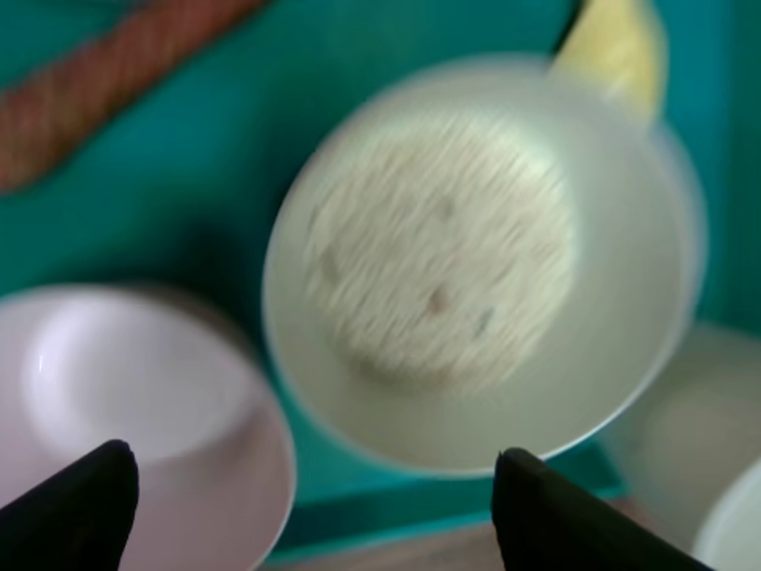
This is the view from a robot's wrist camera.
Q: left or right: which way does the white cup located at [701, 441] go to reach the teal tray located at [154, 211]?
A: Left
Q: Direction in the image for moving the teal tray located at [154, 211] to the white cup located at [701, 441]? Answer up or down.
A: Down
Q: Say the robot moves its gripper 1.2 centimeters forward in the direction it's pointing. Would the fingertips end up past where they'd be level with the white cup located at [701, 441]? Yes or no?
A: No
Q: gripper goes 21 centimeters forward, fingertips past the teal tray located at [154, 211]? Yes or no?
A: Yes
